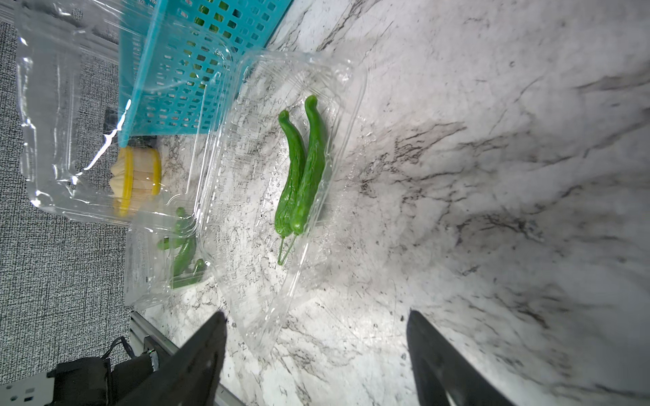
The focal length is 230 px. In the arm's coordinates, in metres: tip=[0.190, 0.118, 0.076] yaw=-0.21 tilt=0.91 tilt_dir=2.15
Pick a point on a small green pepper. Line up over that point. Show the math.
Small green pepper: at (315, 165)
Where the gripper would land: (389, 293)
Gap right in the image: about -0.046 m
Gap up in the image: about 0.081 m
Image right, in the arm's axes = (cos(yaw), sin(yaw)) = (cos(-0.21), sin(-0.21)) = (0.978, -0.208)
Image up, in the arm's axes = (-sin(yaw), cos(yaw)) = (0.208, 0.978)
Move = gap right * image right + gap up * image up = -0.046 * (0.978, -0.208) + 0.081 * (0.208, 0.978) = (-0.028, 0.089) m
New position = tip + move = (0.190, 0.118) + (-0.028, 0.089) = (0.162, 0.207) m
Length of the move = sqrt((-0.028)^2 + 0.089^2) = 0.093 m
Lined up before moving (within 0.02 m)? 0.093 >= 0.02, so no
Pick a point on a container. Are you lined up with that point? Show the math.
Container: at (281, 76)
Where the gripper would land: (389, 293)
Gap right in the image: about -0.110 m
Gap up in the image: about 0.184 m
Image right, in the arm's axes = (cos(yaw), sin(yaw)) = (cos(-0.21), sin(-0.21)) = (0.978, -0.208)
Image up, in the arm's axes = (-sin(yaw), cos(yaw)) = (0.208, 0.978)
Move = gap right * image right + gap up * image up = -0.110 * (0.978, -0.208) + 0.184 * (0.208, 0.978) = (-0.069, 0.203) m
New position = tip + move = (0.190, 0.118) + (-0.069, 0.203) = (0.121, 0.321) m
Length of the move = sqrt((-0.069)^2 + 0.203^2) = 0.214 m
Lined up (within 0.02 m)? 0.214 >= 0.02, so no
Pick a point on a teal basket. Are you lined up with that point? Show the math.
Teal basket: at (183, 40)
Where the gripper would land: (389, 293)
Gap right in the image: about -0.150 m
Gap up in the image: about 0.196 m
Image right, in the arm's axes = (cos(yaw), sin(yaw)) = (cos(-0.21), sin(-0.21)) = (0.978, -0.208)
Image up, in the arm's axes = (-sin(yaw), cos(yaw)) = (0.208, 0.978)
Move = gap right * image right + gap up * image up = -0.150 * (0.978, -0.208) + 0.196 * (0.208, 0.978) = (-0.106, 0.223) m
New position = tip + move = (0.190, 0.118) + (-0.106, 0.223) = (0.084, 0.341) m
Length of the move = sqrt((-0.106)^2 + 0.223^2) = 0.247 m
Lined up (within 0.02 m)? 0.247 >= 0.02, so no
